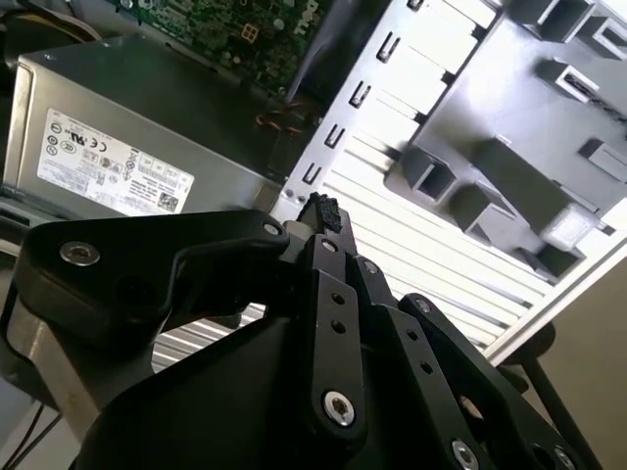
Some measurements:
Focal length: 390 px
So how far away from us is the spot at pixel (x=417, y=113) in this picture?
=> 34.6 cm.
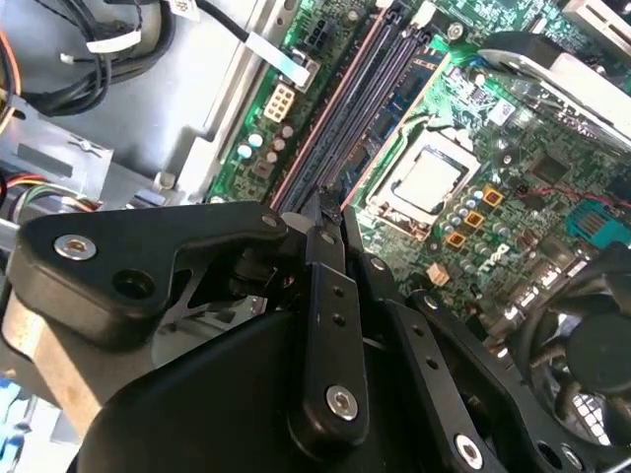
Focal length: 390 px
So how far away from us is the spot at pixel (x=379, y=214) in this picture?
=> 26.2 cm.
